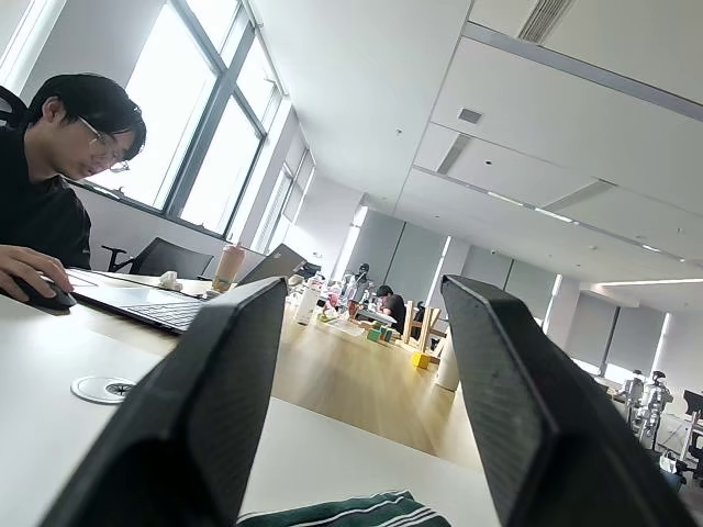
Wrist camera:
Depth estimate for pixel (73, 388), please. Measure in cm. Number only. 31.4
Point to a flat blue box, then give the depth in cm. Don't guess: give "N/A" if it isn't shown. N/A
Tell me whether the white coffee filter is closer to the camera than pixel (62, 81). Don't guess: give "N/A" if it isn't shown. N/A
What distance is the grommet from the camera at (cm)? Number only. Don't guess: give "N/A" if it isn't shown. 33.0
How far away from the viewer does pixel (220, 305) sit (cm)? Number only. 7.2
